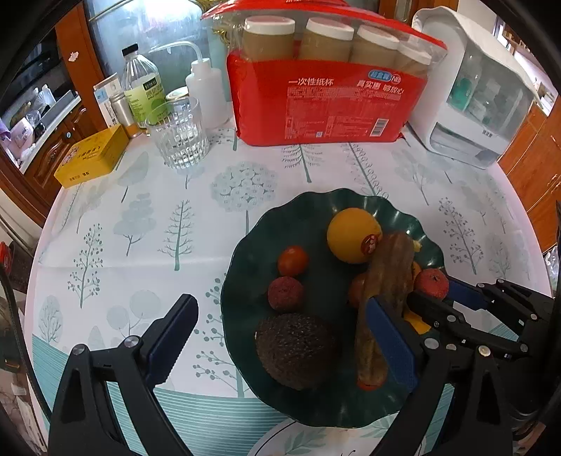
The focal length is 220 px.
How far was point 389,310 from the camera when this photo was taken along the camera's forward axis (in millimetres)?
91

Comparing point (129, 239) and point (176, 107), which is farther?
point (176, 107)

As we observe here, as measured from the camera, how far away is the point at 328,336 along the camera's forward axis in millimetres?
139

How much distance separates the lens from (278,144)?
307 mm

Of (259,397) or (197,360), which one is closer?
(259,397)

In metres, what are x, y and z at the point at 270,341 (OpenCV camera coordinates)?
(-0.006, 0.074, 0.141)

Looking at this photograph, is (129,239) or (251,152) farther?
(251,152)

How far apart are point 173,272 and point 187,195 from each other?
4.20 inches

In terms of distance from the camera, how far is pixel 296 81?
0.661ft

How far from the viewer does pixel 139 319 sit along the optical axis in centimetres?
19.1

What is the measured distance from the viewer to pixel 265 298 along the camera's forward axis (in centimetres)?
19.7

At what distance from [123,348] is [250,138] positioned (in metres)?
0.303

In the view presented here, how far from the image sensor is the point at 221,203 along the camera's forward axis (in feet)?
0.856

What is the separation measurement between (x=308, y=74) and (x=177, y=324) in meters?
0.263

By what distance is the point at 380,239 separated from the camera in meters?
0.178

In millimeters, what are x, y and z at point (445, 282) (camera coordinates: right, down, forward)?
(138, 37, 137)

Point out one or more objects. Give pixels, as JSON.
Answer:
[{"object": "frosted window", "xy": [147, 31]}, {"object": "ribbed glass", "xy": [180, 135]}, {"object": "white appliance", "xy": [477, 102]}]

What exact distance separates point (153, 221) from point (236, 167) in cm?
13.7
